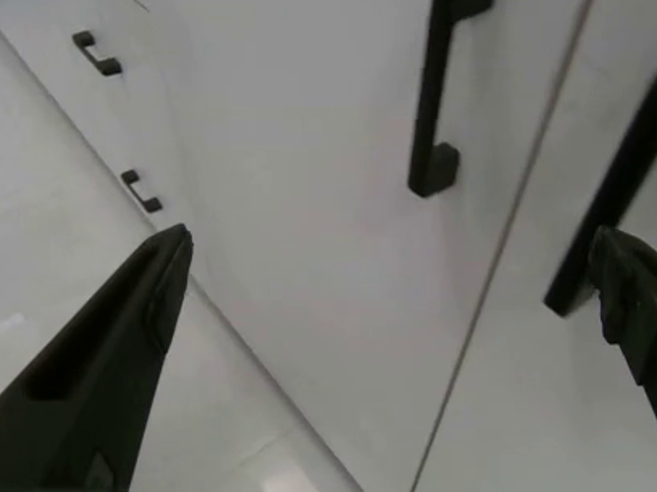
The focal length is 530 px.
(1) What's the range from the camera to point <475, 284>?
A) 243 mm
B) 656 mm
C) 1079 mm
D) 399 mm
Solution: A
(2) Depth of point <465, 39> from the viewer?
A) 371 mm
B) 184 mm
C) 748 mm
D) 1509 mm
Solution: B
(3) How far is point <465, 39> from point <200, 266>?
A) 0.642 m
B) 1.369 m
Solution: A
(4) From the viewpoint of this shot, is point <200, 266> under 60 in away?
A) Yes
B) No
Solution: A
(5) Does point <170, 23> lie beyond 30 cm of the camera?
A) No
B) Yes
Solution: B
